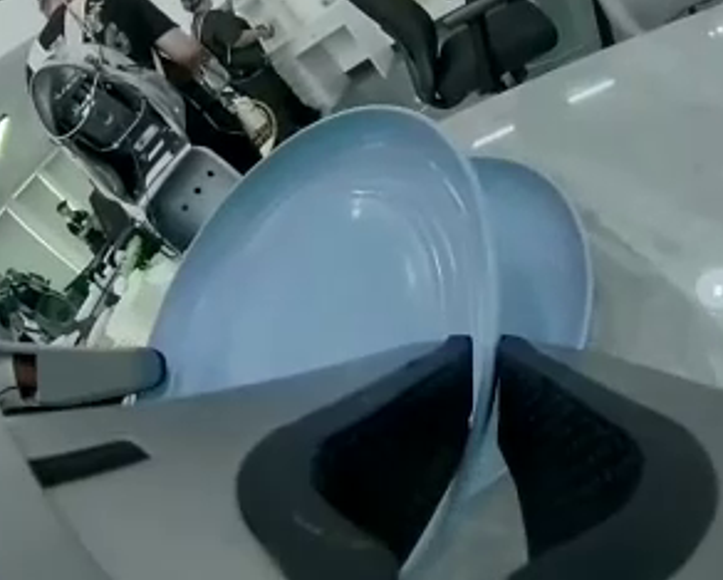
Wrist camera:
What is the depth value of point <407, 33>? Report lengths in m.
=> That's 1.064 m.
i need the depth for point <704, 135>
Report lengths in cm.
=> 16.5 cm.
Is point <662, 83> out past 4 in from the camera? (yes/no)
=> Yes
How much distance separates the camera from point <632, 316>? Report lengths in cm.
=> Point <632, 316> sits about 17.1 cm away.
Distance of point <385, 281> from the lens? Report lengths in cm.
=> Its depth is about 17.3 cm.
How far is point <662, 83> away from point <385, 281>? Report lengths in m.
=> I'd say 0.279 m.
